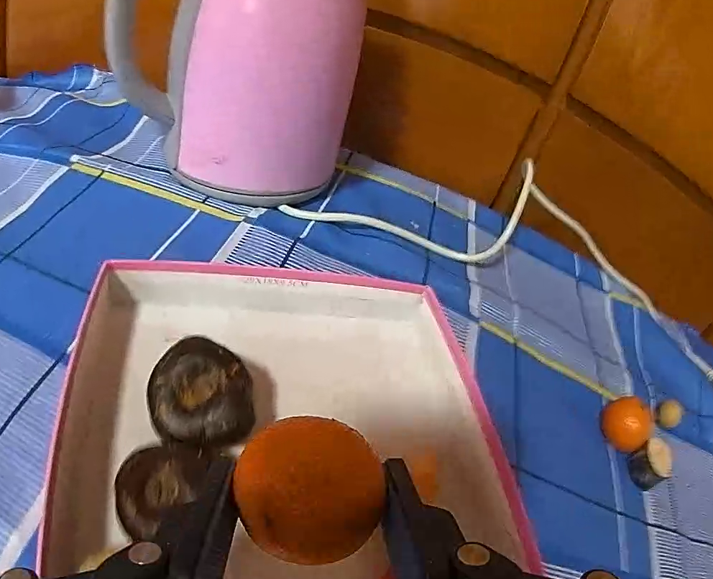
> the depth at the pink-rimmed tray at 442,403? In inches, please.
Depth: 8.8 in.
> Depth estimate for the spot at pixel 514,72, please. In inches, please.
Maybe 15.7 in.
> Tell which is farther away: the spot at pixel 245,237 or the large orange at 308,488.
I think the spot at pixel 245,237.
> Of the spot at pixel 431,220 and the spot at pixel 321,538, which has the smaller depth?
The spot at pixel 321,538 is closest.
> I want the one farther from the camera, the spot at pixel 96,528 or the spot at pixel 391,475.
The spot at pixel 96,528 lies farther out.
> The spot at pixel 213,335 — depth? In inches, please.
8.5 in from the camera.
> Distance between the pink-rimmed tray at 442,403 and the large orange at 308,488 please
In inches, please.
About 5.7 in.
